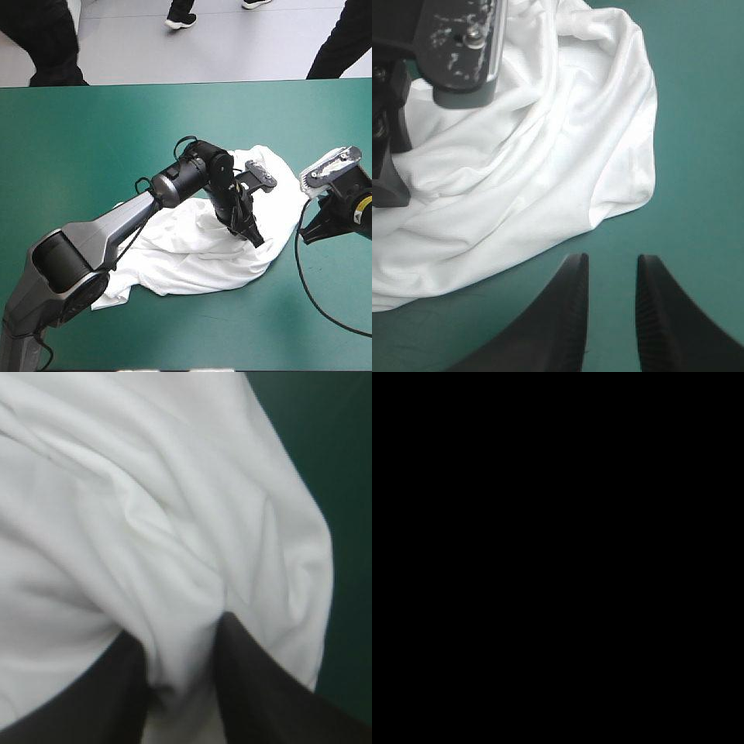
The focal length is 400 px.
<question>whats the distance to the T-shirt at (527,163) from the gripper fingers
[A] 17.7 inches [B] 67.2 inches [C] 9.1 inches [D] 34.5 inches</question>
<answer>[C] 9.1 inches</answer>
